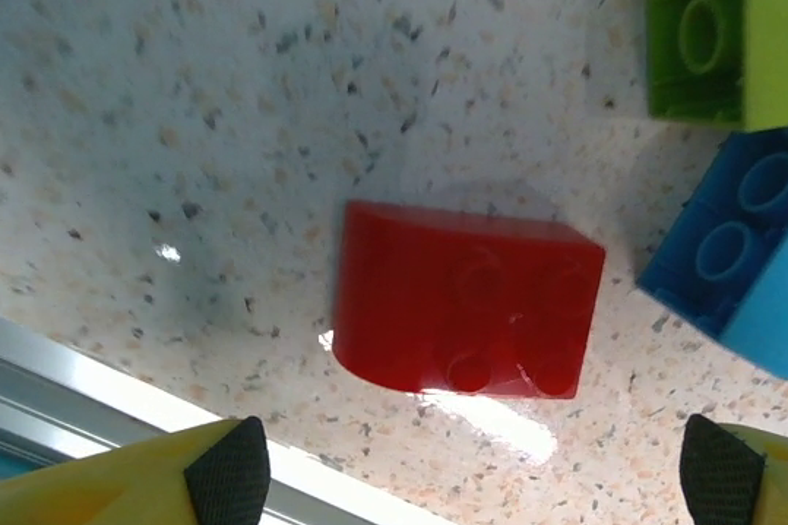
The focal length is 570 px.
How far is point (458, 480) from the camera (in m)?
0.134
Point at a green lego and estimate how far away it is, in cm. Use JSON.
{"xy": [752, 51], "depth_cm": 8.7}
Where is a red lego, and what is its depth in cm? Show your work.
Pixel: (459, 301)
Edge pixels: (338, 291), (591, 318)
Span in the image = √((591 - 338)² + (318 - 291)²) = 254 px
True span ≈ 4.8 cm
Distance = focal length · true span / span in the image = 570 · 4.8 / 254 = 10.8 cm
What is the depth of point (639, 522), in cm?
14.8
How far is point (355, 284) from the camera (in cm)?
10.5
